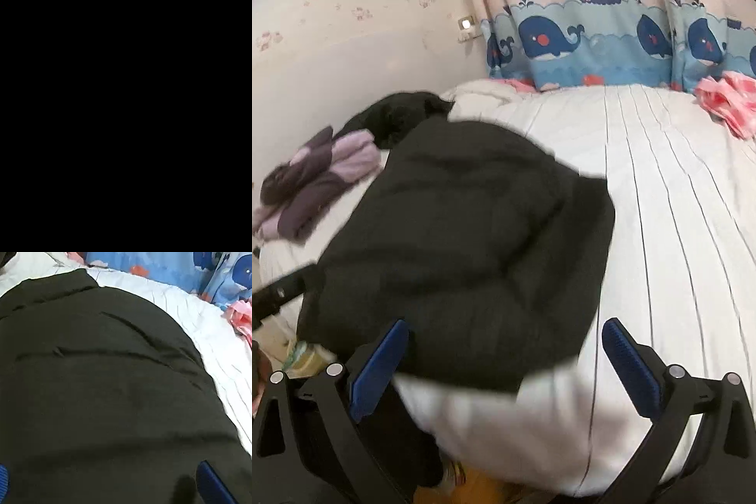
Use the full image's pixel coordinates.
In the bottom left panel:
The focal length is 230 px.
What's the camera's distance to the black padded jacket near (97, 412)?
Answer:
Somewhere near 138 mm.
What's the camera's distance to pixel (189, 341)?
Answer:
Somewhere near 286 mm.
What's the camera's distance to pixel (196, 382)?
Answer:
Somewhere near 209 mm.
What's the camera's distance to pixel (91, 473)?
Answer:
Somewhere near 109 mm.
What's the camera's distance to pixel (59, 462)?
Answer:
Somewhere near 112 mm.
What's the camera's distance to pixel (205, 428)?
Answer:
Somewhere near 150 mm.
